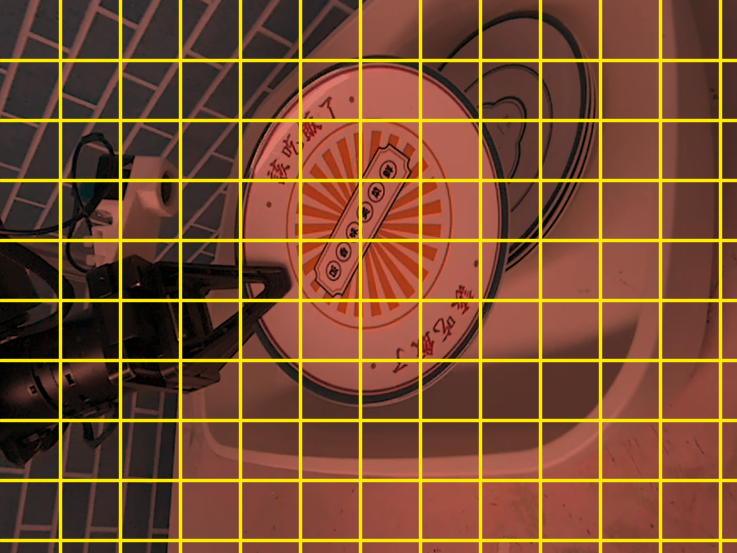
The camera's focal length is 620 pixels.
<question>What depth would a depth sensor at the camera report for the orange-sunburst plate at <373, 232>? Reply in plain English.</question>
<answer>Looking through the camera, the orange-sunburst plate at <373, 232> is about 363 millimeters away.</answer>
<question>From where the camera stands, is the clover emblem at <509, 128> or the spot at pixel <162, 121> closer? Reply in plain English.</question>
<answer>Between the clover emblem at <509, 128> and the spot at pixel <162, 121>, the one that comes first in depth is the clover emblem at <509, 128>.</answer>
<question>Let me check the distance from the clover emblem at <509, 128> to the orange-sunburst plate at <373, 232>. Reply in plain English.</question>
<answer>The distance separating the clover emblem at <509, 128> and the orange-sunburst plate at <373, 232> is roughly 145 millimeters.</answer>
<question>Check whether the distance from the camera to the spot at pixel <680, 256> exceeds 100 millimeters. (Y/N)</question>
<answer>Y</answer>
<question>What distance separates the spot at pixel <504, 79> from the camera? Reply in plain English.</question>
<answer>Looking through the camera, the spot at pixel <504, 79> is about 456 millimeters away.</answer>
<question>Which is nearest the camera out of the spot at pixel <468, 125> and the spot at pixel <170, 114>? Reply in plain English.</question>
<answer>Between the spot at pixel <468, 125> and the spot at pixel <170, 114>, the one closer to the camera is the spot at pixel <468, 125>.</answer>
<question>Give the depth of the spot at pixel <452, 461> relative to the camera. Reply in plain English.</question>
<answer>Measured from the camera, the spot at pixel <452, 461> is 314 millimeters away.</answer>
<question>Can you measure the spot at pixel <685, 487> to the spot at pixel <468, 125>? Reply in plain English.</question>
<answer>As the crow flies, the spot at pixel <685, 487> to the spot at pixel <468, 125> is 204 millimeters.</answer>
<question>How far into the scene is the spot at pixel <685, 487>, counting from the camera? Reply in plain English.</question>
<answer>The camera sees the spot at pixel <685, 487> at a depth of 311 millimeters.</answer>
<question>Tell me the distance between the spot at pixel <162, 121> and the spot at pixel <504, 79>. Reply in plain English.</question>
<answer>In the real scene, the spot at pixel <162, 121> and the spot at pixel <504, 79> are separated by 395 millimeters, point to point.</answer>
